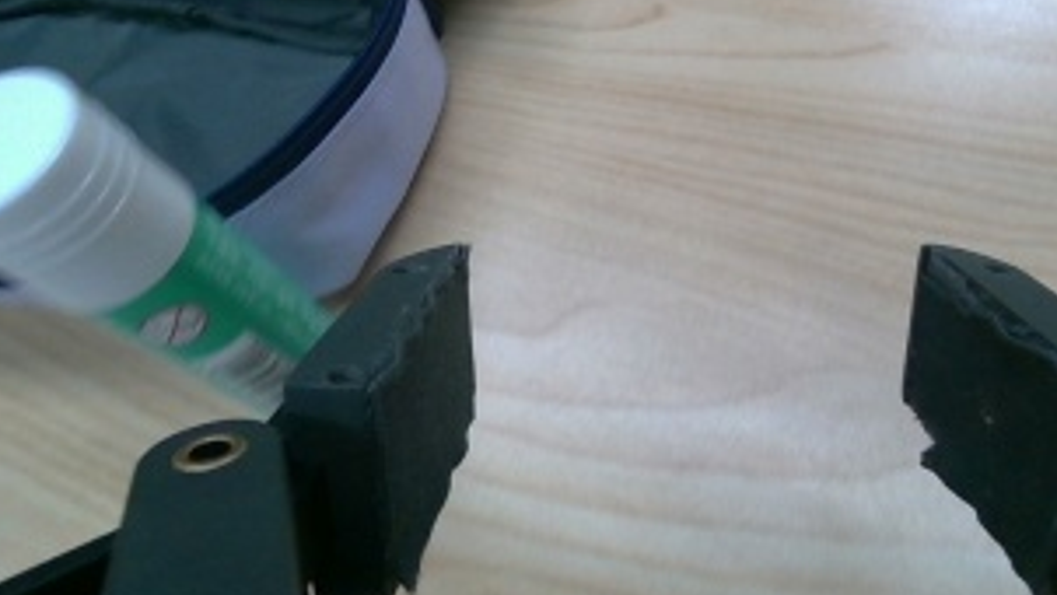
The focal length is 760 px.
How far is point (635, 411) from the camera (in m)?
0.17
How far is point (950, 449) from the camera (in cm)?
9.1
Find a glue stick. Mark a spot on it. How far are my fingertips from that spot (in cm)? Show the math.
Where the fingertips would meet: at (687, 309), depth ~ 11.2 cm
Glue stick: at (29, 187), depth ~ 9.5 cm
Forward = object depth - fingertip depth = 9.5 - 11.2 = -1.7 cm
Right of the fingertips ~ -8.4 cm
Down from the fingertips ~ -1.7 cm
Straight-line distance = sqrt(forward**2 + right**2 + down**2) = sqrt((-1.7)**2 + (-8.4)**2 + (-1.7)**2) = 8.7 cm
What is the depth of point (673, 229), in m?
0.19
